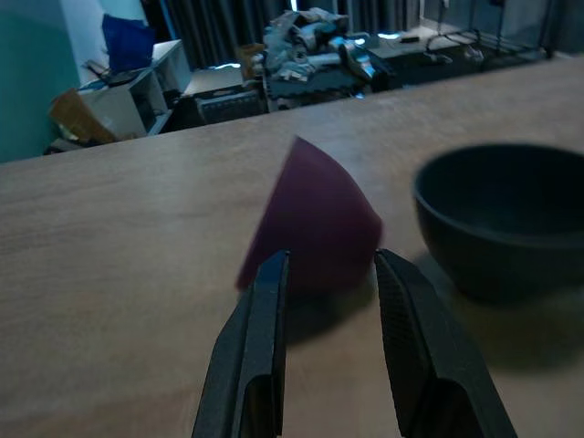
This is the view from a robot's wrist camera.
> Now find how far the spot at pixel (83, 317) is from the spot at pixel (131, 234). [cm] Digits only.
7.8
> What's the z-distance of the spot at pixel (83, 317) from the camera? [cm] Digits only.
20.7
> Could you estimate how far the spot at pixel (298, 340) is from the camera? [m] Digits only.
0.172
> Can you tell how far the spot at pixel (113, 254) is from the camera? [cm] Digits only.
25.4
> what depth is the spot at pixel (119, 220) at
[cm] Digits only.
29.2
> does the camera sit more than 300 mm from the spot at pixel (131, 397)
no
